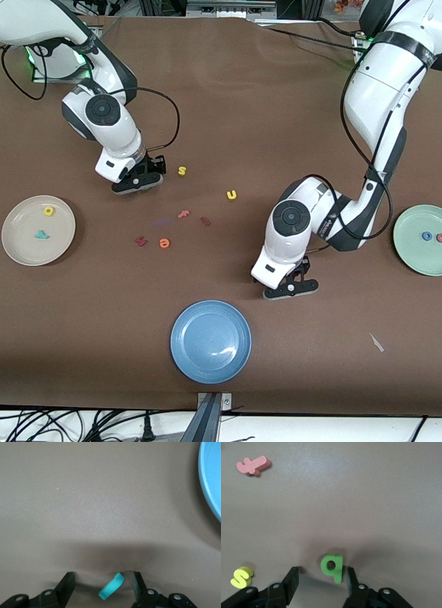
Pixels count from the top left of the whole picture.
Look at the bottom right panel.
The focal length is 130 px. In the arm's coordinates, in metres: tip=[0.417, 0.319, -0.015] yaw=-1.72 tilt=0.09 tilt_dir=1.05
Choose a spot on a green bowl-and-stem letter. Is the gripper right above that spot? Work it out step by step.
Green bowl-and-stem letter: at (332, 567)
Spot straight below the gripper: (323, 574)
Gap right in the image: about 0.012 m
Gap up in the image: about 0.011 m
Image right, in the arm's axes = (cos(yaw), sin(yaw)) = (cos(-1.72), sin(-1.72)) = (-0.149, -0.989)
Image up, in the arm's axes = (-sin(yaw), cos(yaw)) = (0.989, -0.149)
Move = gap right * image right + gap up * image up = 0.012 * (-0.149, -0.989) + 0.011 * (0.989, -0.149) = (0.009, -0.014) m
Target = tip + move = (0.417, 0.319) + (0.009, -0.014) = (0.426, 0.305) m
Length of the move = sqrt(0.009^2 + (-0.014)^2) = 0.017 m
Lined up (within 0.02 m)? 0.017 < 0.02, so yes
